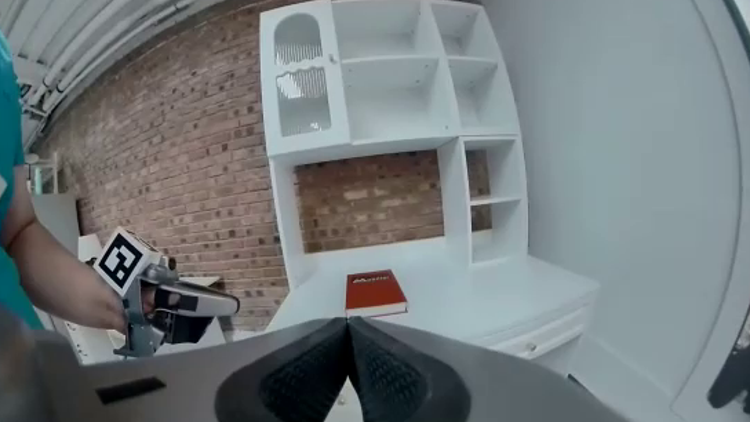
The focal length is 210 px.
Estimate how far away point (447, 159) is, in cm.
82.9
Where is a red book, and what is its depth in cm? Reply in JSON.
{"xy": [375, 294], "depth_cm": 61.0}
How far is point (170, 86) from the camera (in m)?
0.97
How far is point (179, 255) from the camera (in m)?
1.09
